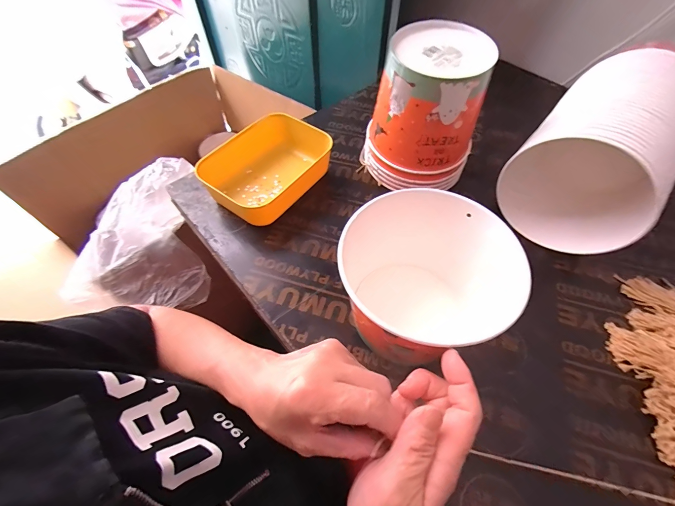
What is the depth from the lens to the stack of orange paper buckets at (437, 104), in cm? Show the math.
Opposite edges: (450, 20), (406, 188)
Real span parallel to the image plane ≈ 25.6 cm
Span in the image = √((450 − 406)² + (188 − 20)²) = 174 px
Focal length ≈ 300 px
Depth = focal length × real span / span in the image = 300 × 25.6 / 174 = 44.1 cm
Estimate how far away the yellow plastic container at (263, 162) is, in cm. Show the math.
Opposite edges: (221, 206), (312, 125)
Real span parallel to the image plane ≈ 19.2 cm
Span in the image = √((312 − 221)² + (206 − 125)²) = 122 px
Depth = focal length × real span / span in the image = 300 × 19.2 / 122 = 47.2 cm
